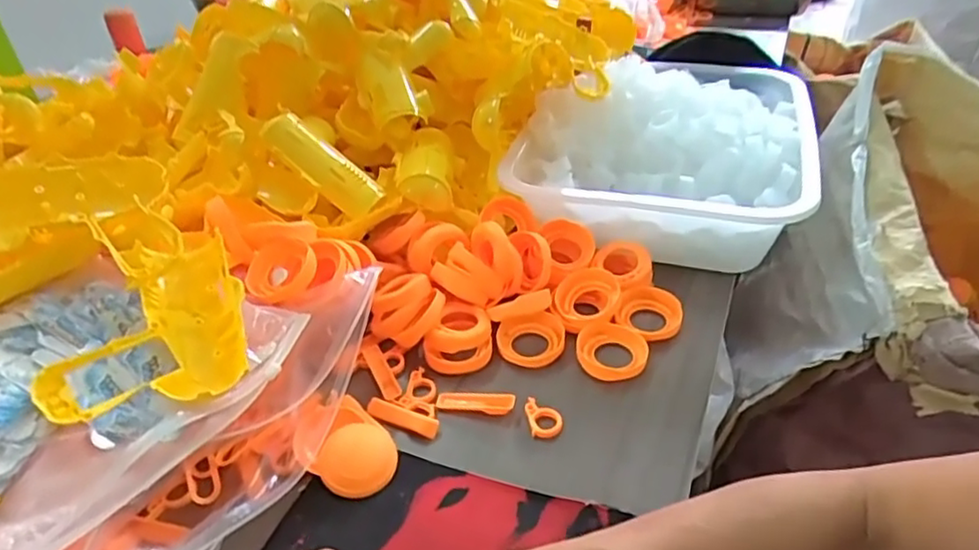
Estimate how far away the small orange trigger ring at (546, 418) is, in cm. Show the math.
Endpoints: (534, 397), (534, 437)
True size ≈ 3.1 cm
Apparent size = 437 - 397 = 40 px
Focal length ≈ 640 px
Depth = focal length × true size / apparent size = 640 × 3.1 / 40 = 49.6 cm
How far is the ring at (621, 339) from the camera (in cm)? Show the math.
Endpoints: (575, 352), (649, 352)
True size ≈ 6.2 cm
Apparent size = 649 - 575 = 74 px
Depth = focal length × true size / apparent size = 640 × 6.2 / 74 = 53.6 cm
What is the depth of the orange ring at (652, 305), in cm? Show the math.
Endpoints: (614, 315), (683, 315)
True size ≈ 6.2 cm
Apparent size = 683 - 614 = 69 px
Depth = focal length × true size / apparent size = 640 × 6.2 / 69 = 57.5 cm
